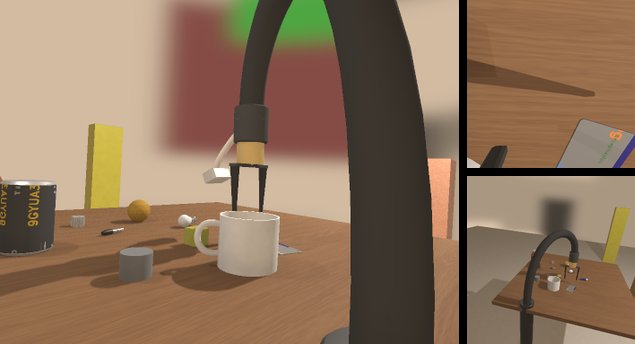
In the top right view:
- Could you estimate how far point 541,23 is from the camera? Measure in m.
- 0.114 metres
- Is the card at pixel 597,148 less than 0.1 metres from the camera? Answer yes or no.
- no
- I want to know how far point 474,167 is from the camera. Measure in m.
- 0.165 metres
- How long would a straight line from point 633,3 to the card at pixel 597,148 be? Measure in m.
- 0.114 metres
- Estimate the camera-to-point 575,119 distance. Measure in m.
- 0.144 metres
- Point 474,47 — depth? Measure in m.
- 0.124 metres
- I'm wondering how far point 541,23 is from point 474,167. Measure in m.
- 0.133 metres
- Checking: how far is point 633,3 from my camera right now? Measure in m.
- 0.105 metres
